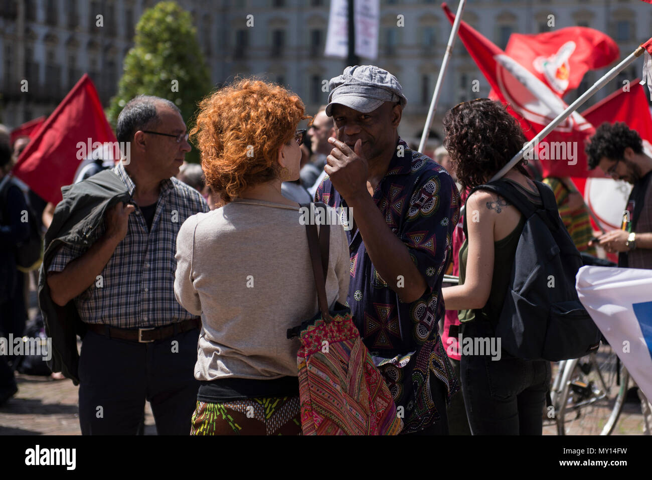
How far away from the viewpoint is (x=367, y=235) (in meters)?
2.52

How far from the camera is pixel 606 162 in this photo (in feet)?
17.4

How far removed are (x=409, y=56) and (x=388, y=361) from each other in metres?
60.6

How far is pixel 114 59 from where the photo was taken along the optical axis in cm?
5081

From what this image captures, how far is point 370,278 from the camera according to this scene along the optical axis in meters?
2.75

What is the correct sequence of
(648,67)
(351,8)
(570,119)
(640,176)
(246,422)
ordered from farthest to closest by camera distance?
(351,8), (570,119), (640,176), (648,67), (246,422)

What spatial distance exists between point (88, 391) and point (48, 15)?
46.5 m

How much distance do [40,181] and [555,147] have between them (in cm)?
437

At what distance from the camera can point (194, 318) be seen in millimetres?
3764

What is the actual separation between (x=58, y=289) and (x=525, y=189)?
204 centimetres

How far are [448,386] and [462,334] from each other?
27.0 inches

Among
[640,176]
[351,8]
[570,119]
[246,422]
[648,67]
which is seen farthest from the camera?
[351,8]

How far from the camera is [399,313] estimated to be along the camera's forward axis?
2680 millimetres

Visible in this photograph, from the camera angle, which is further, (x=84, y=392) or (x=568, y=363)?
(x=568, y=363)

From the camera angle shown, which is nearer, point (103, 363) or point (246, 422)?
point (246, 422)

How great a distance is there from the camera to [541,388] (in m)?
3.40

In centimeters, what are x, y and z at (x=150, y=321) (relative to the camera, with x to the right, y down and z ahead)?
(-79, 36, 358)

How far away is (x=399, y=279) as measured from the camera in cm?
256

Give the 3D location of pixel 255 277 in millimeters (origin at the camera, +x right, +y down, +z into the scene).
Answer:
(-216, 114, 2455)

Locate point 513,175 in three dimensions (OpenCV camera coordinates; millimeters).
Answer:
(796, -272, 3391)

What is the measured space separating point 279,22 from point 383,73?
63877mm

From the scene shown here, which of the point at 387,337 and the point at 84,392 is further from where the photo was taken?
the point at 84,392

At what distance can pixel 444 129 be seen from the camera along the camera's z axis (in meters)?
3.53
